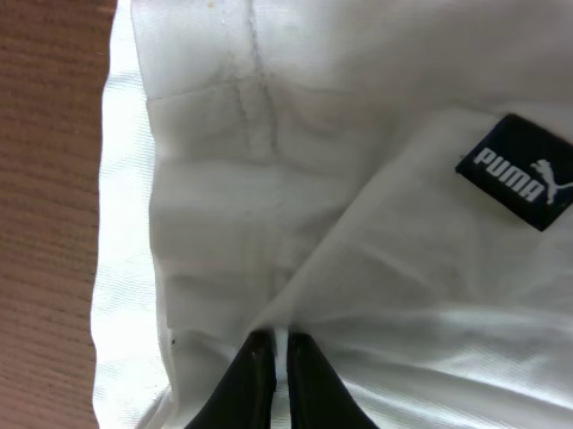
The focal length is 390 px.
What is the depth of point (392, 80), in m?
0.079
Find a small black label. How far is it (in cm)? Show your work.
Pixel: (528, 171)
Endpoints: (505, 205), (556, 135)
Apparent size = √((556 - 505)² + (205 - 135)²) = 87 px
Actual size ≈ 1.7 cm
Depth = focal length · actual size / apparent size = 390 · 1.7 / 87 = 7.6 cm
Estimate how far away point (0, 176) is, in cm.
9.6
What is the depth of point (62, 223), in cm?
9.8
